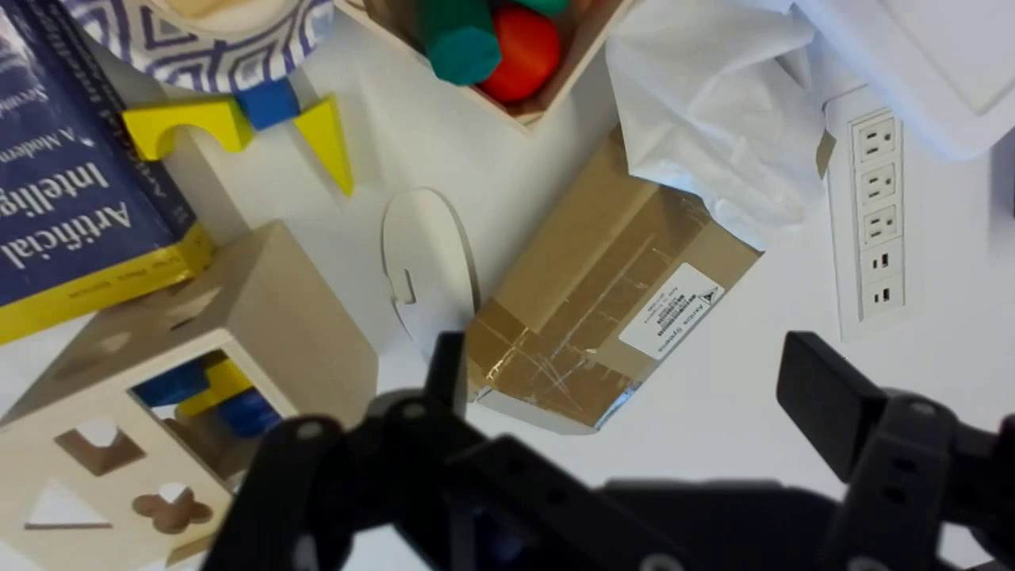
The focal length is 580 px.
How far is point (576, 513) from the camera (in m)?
0.081
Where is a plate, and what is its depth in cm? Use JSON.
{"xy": [224, 52], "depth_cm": 34.1}
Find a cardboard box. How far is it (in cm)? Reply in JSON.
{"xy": [625, 270], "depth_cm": 40.7}
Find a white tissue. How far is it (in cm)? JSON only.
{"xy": [720, 117], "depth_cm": 36.5}
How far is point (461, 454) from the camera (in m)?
0.096
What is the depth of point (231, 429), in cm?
40.3
